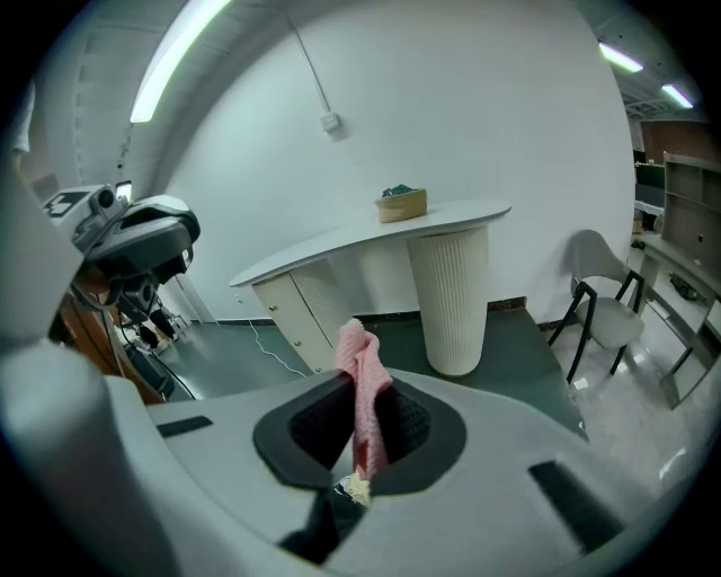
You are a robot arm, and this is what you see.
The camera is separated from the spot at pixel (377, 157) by 29.8 in.
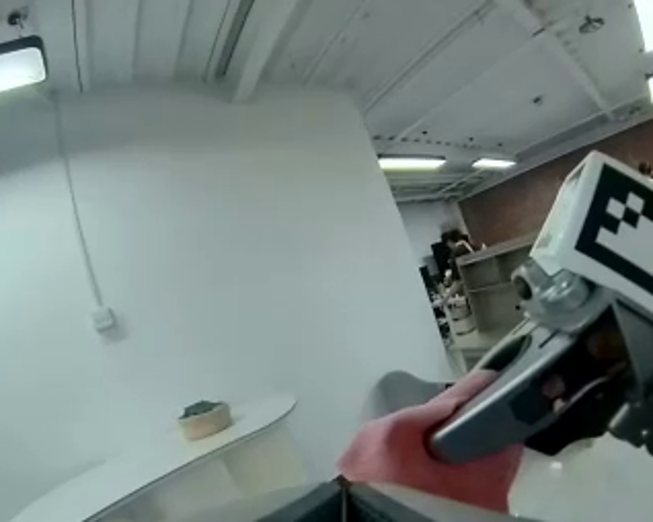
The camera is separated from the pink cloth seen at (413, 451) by 6.0 in.
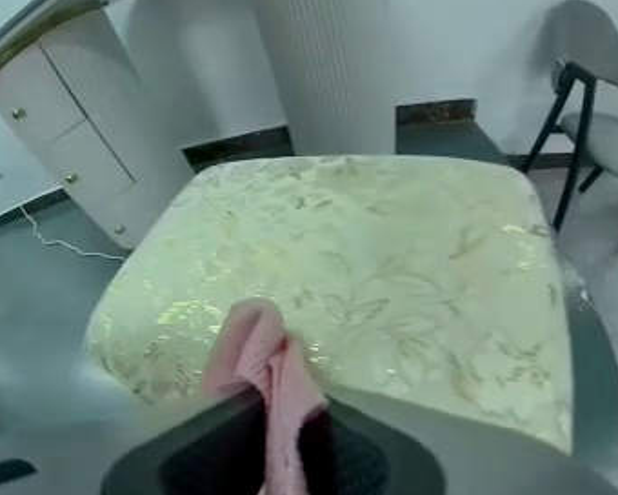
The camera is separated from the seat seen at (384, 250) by 6.7 in.
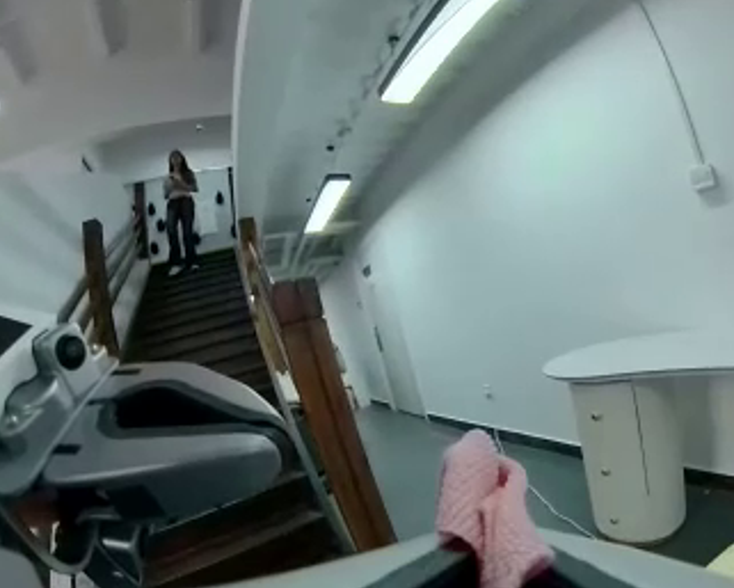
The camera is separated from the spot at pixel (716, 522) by 25.8 in.
